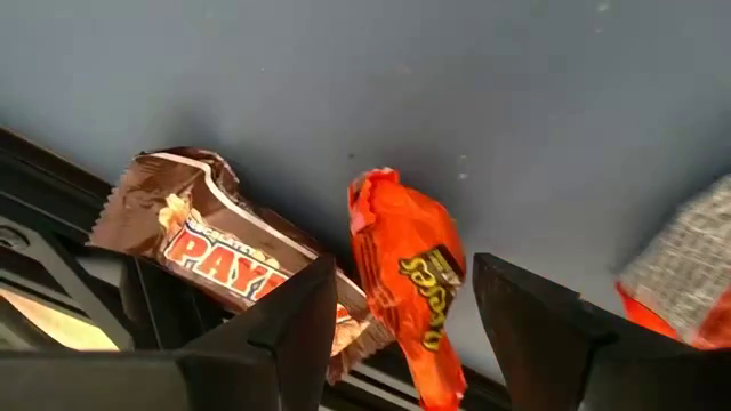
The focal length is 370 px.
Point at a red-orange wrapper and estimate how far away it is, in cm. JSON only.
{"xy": [407, 247], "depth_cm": 9.0}
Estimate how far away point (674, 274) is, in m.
0.093
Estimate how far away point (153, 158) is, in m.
0.102
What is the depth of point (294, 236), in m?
0.112
